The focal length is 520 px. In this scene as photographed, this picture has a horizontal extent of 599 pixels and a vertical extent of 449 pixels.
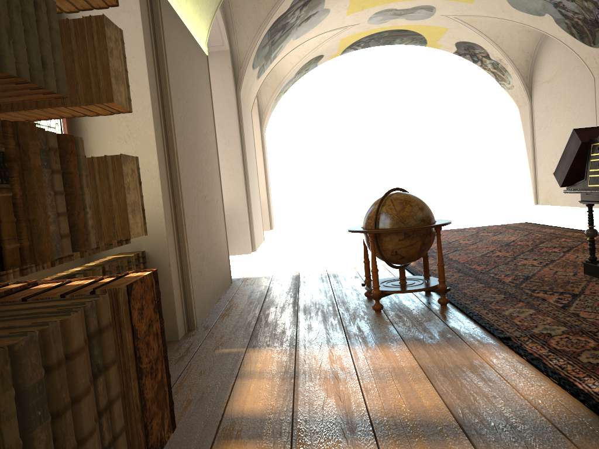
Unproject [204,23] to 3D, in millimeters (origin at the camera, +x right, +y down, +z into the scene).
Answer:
(-1567, -3493, 8549)

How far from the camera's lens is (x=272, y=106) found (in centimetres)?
2215

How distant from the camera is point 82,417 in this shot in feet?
3.96

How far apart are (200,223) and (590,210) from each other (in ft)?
17.0

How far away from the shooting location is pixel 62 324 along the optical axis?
1177 mm

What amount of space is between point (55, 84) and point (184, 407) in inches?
119

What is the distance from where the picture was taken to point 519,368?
3981 millimetres

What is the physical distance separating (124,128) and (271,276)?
181 inches

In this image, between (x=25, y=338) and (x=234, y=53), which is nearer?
(x=25, y=338)

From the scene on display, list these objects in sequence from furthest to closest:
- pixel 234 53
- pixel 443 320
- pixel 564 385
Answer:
pixel 234 53, pixel 443 320, pixel 564 385

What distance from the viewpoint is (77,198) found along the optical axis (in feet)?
4.34

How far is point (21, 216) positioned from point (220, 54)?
13.0m

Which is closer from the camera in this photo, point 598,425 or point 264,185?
point 598,425

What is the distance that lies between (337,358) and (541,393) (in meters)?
1.70

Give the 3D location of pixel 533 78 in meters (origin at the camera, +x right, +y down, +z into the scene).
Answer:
(9.47, -6.33, 21.02)

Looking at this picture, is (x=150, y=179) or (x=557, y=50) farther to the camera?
(x=557, y=50)

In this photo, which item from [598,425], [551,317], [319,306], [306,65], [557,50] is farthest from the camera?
[306,65]

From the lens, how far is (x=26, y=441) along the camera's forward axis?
3.30 ft

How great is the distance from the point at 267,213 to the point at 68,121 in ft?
52.6

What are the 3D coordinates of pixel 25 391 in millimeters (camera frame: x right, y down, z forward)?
(-534, 307, 1011)

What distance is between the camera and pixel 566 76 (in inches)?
726

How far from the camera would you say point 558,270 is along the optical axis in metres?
7.43

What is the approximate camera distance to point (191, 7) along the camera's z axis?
25.0 ft
